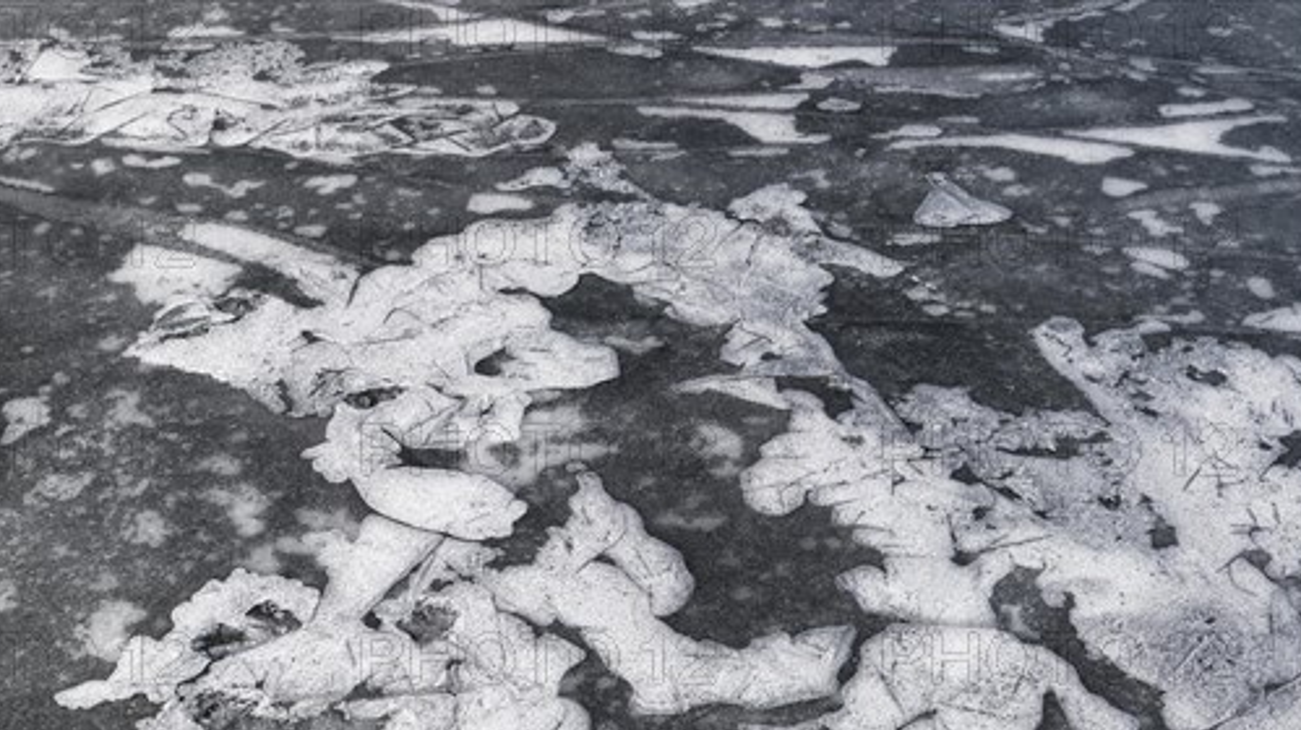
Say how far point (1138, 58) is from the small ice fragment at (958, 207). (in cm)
114 centimeters
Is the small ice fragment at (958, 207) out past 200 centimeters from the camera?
yes
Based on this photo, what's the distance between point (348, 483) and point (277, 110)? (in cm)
167 centimeters
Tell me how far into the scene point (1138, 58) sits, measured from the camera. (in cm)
521 centimeters
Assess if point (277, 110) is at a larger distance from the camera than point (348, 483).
yes
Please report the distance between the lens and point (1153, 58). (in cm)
521 centimeters
